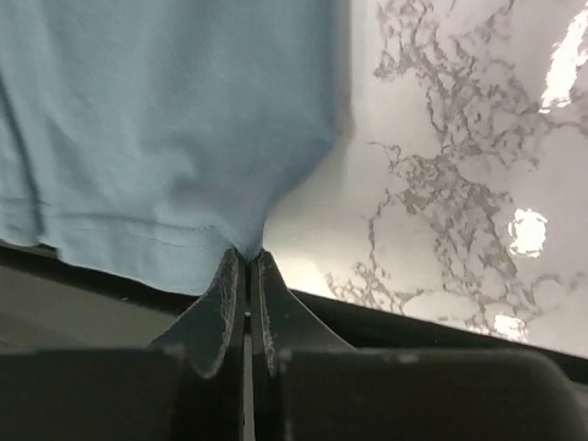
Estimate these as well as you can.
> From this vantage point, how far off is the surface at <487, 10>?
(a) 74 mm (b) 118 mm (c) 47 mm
(b)
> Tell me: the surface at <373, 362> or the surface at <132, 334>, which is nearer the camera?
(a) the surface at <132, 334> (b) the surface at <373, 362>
(b)
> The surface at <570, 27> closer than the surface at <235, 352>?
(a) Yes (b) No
(b)
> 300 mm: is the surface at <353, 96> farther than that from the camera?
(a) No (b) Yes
(a)
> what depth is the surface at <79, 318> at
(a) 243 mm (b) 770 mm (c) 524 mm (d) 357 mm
(a)
